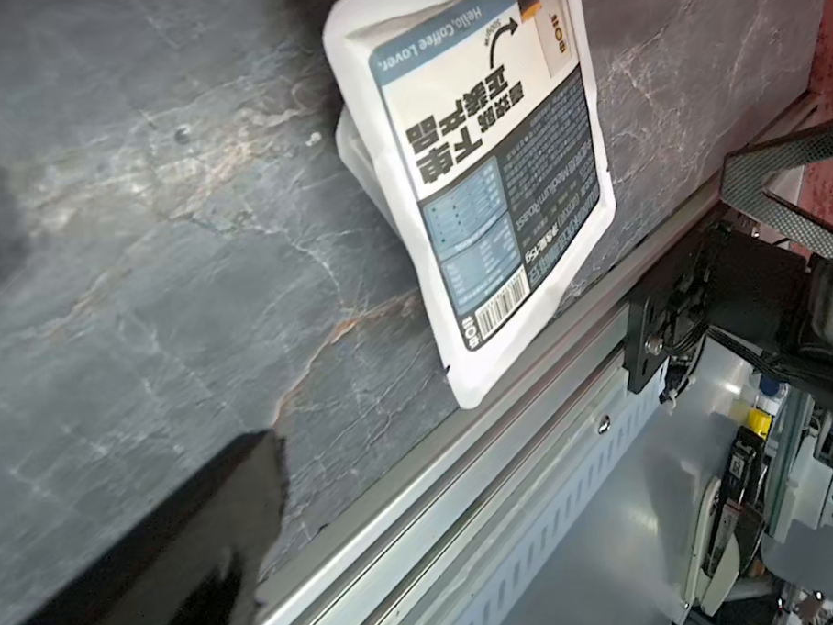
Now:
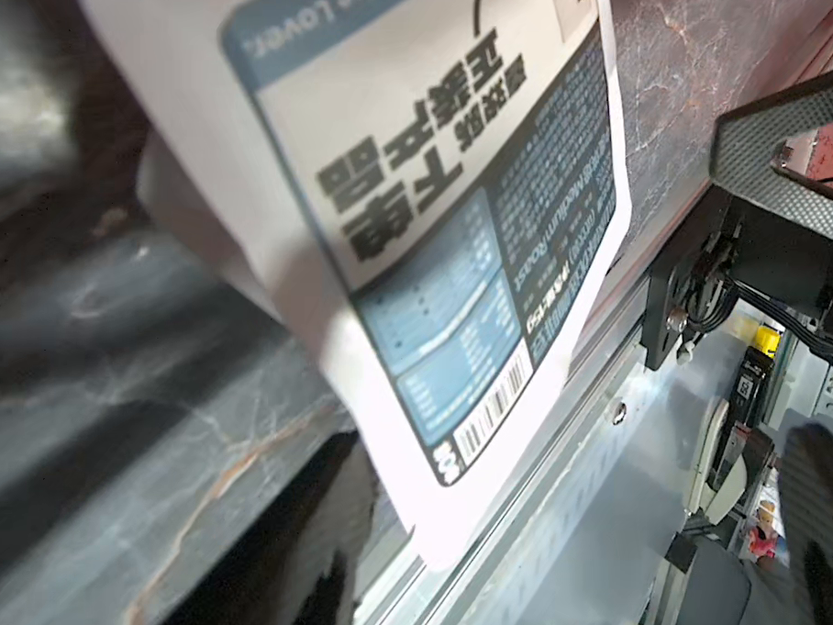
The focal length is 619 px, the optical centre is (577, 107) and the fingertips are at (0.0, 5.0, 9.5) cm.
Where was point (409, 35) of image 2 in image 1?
[454, 65]
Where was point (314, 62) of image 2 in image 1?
[407, 75]
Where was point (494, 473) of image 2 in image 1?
[502, 359]
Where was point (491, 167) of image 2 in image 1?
[500, 145]
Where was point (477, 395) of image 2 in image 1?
[490, 290]
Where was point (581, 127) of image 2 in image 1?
[566, 134]
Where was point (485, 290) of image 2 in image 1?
[496, 222]
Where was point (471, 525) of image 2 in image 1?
[485, 393]
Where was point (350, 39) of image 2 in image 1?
[425, 65]
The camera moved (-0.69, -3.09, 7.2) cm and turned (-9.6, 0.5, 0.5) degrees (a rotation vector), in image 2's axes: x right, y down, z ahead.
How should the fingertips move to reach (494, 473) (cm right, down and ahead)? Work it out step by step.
Match in image 1: (502, 359)
Lens distortion: small
With the camera's turn undone = (502, 359) rotated by (9.6, -0.5, -0.5) degrees = (502, 246)
Shift in y = 246 - 473 = -227 px
Pixels from centre = 246 - 107 = 139 px
Depth = (focal length * move down - pixels from centre * move ahead) / shift = (619 * (-3.09) - 139 * 7.2) / (-227) = (-1912.71 - 1000.8) / (-227) = -2913.51 / (-227) = 12.8 cm
Right of the camera ~ -1.7 cm
Down from the camera ~ 7.1 cm
From the fingertips = (right, down, depth) - fingertips = (-1.7, 7.1, 12.8) - (0.0, 5.0, 9.5) = (-1.7, 2.1, 3.3) cm
Would closing now pinch that exact spot? no
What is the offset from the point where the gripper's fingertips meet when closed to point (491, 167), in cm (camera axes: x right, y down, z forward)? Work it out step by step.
Match in image 1: (500, 145)
Lens distortion: small
With the camera's turn undone = (500, 145) rotated by (9.6, -0.5, -0.5) degrees = (494, 42)
Shift in y = 42 - 167 = -125 px
Pixels from centre = 42 - 107 = -65 px
Depth = (focal length * move down - pixels from centre * move ahead) / shift = (619 * (-3.09) - (-65) * 7.2) / (-125) = (-1912.71 - (-468)) / (-125) = -1444.71 / (-125) = 11.6 cm
Right of the camera = (x - centre x) * depth / focal length = (491 - 577) * 11.6 / 619 = -1.6 cm
Down from the camera = (y - centre y) * depth / focal length = (167 - 107) * 11.6 / 619 = 1.1 cm
From the fingertips = (right, down, depth) - fingertips = (-1.6, 1.1, 11.6) - (0.0, 5.0, 9.5) = (-1.6, -3.9, 2.1) cm
Would closing now pinch that exact spot? no
